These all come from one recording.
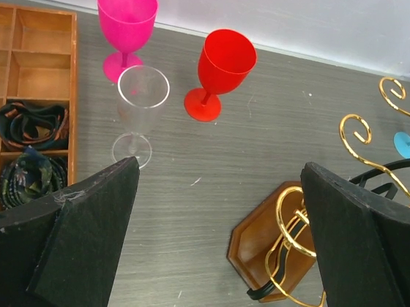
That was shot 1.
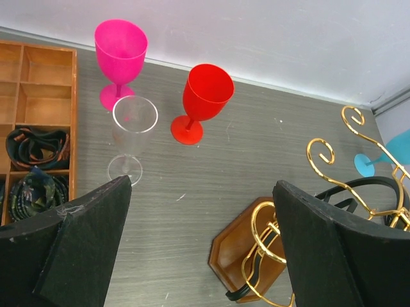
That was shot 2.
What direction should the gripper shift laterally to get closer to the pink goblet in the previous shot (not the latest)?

Left

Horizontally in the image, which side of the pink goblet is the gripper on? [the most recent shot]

Right

